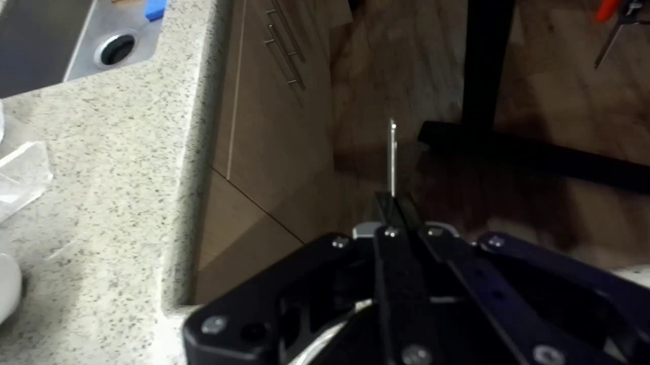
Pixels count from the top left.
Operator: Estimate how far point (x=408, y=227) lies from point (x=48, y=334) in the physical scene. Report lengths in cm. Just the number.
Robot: 39.2
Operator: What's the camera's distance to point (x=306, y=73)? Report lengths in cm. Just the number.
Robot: 106.2
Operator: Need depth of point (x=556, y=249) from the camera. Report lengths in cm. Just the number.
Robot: 105.1
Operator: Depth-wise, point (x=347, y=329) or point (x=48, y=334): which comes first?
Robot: point (x=347, y=329)
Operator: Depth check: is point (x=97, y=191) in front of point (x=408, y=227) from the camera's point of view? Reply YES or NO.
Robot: NO.
